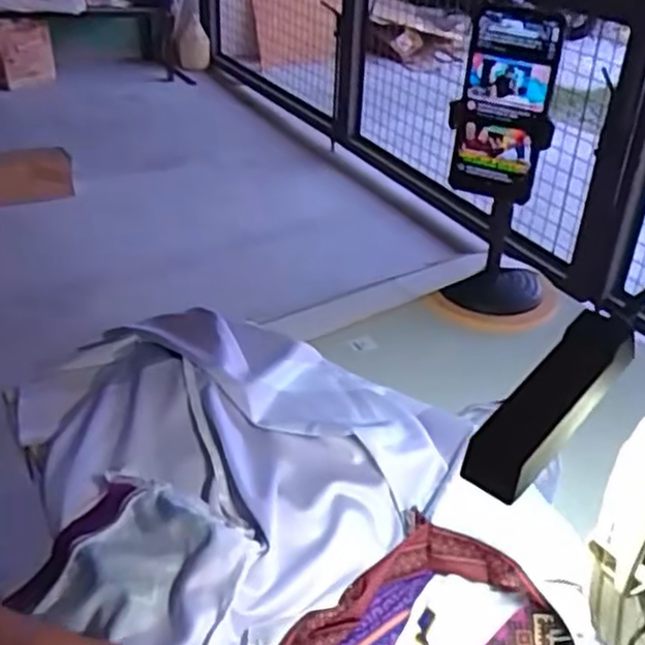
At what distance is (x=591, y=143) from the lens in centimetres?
200.0

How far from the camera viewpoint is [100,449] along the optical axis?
1.868 feet

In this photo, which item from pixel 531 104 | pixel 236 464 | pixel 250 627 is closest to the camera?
pixel 250 627

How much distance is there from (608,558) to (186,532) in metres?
0.268

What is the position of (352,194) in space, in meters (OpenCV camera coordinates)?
(0.119, -0.445, 2.602)

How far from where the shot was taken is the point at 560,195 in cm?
209.2

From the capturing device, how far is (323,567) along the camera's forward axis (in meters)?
0.487

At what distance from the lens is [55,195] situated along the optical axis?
257.6 centimetres

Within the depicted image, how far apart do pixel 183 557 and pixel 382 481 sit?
13.8 centimetres

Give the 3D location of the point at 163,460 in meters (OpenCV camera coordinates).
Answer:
(-0.109, 0.097, 0.555)

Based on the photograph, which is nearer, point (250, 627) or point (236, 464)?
point (250, 627)

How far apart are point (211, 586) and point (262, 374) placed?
0.184m

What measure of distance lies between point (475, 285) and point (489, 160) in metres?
0.144

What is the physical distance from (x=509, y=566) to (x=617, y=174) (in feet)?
5.796

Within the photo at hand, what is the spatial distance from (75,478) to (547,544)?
0.330 metres

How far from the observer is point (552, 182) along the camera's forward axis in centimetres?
210.8

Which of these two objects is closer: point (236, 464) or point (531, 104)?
point (236, 464)

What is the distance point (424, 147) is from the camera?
269.8 centimetres

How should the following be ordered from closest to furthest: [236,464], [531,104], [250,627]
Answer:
[250,627] → [236,464] → [531,104]

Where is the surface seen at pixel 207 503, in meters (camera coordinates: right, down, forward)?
(-0.072, 0.119, 0.511)

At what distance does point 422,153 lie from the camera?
268.3cm

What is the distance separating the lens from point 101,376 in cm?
64.7
